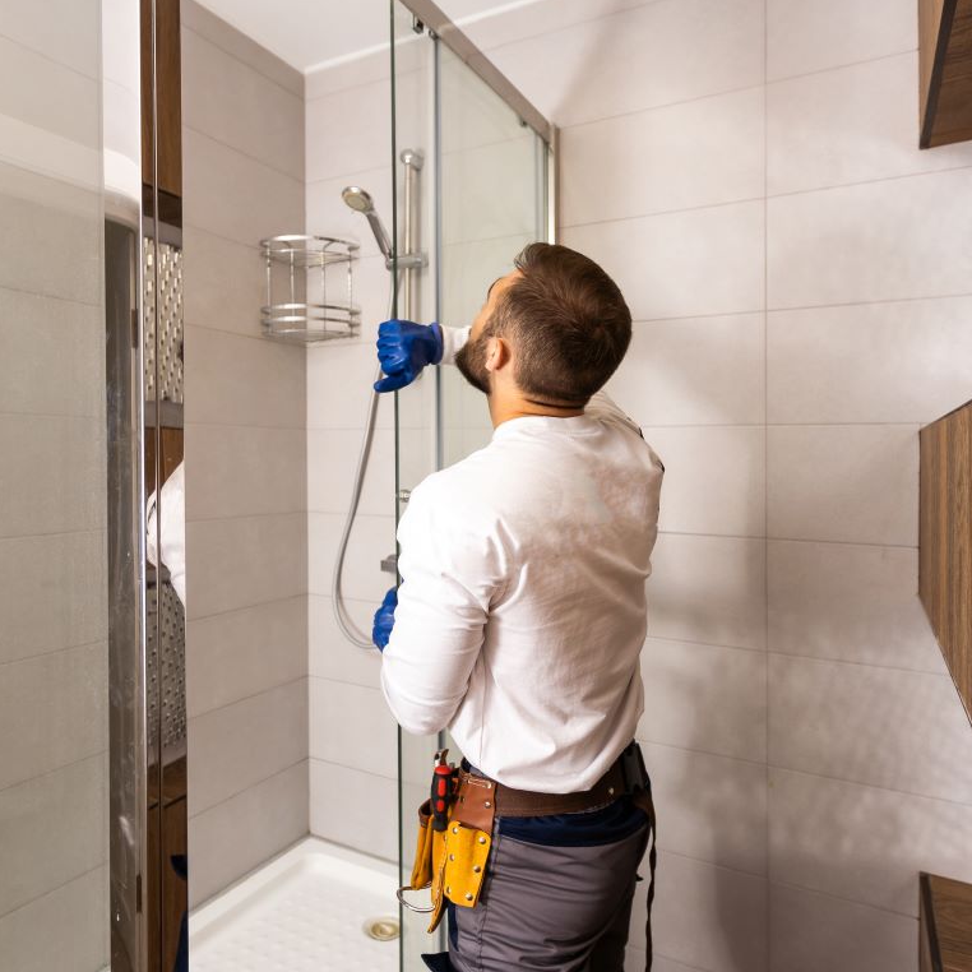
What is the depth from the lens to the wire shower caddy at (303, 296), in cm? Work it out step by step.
Edge pixels: (309, 234), (309, 344)
True size parallel to the image plane ≈ 30.7 cm
Size in the image = 344 - 234 = 110 px
Focal length ≈ 800 px
Depth = focal length · true size / size in the image = 800 · 30.7 / 110 = 223.3 cm
